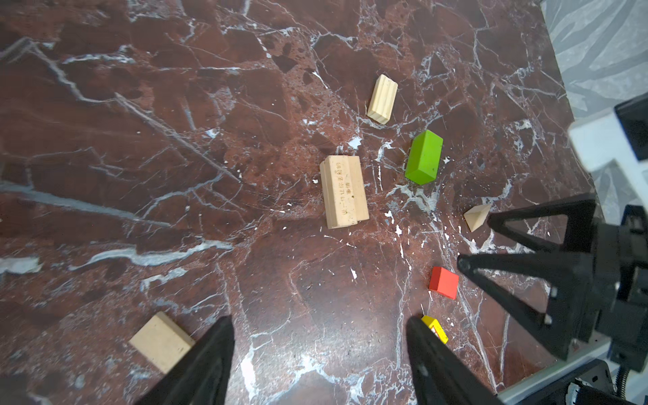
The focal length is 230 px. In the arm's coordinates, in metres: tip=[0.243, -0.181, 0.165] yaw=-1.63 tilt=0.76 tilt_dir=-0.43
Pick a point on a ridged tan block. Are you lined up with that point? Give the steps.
Ridged tan block: at (383, 97)
Where the gripper would land if lowered straight down: (270, 288)
Offset right in the image ≈ 0.140 m
Offset up in the image ≈ 0.233 m
Image right, in the arm's axes = (cos(yaw), sin(yaw)) = (cos(-1.63), sin(-1.63)) = (-0.059, -0.998)
Image up, in the arm's axes = (-sin(yaw), cos(yaw)) = (0.998, -0.059)
Move = offset right * image right + offset up * image up = 0.140 * (-0.059, -0.998) + 0.233 * (0.998, -0.059) = (0.224, -0.153) m
Goal = tip + move = (0.243, -0.181) + (0.224, -0.153) = (0.467, -0.334) m
Distance to move = sqrt(0.224^2 + (-0.153)^2) = 0.271 m
Lined up (within 0.02 m)? 0.271 >= 0.02, so no
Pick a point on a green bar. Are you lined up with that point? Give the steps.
Green bar: at (422, 169)
Where the gripper would land if lowered straight down: (270, 288)
Offset right in the image ≈ 0.183 m
Offset up in the image ≈ 0.134 m
Image right, in the arm's axes = (cos(yaw), sin(yaw)) = (cos(-1.63), sin(-1.63)) = (-0.059, -0.998)
Image up, in the arm's axes = (-sin(yaw), cos(yaw)) = (0.998, -0.059)
Move = offset right * image right + offset up * image up = 0.183 * (-0.059, -0.998) + 0.134 * (0.998, -0.059) = (0.123, -0.191) m
Goal = tip + move = (0.243, -0.181) + (0.123, -0.191) = (0.366, -0.372) m
Distance to move = sqrt(0.123^2 + (-0.191)^2) = 0.227 m
Lined up (within 0.02 m)? 0.227 >= 0.02, so no
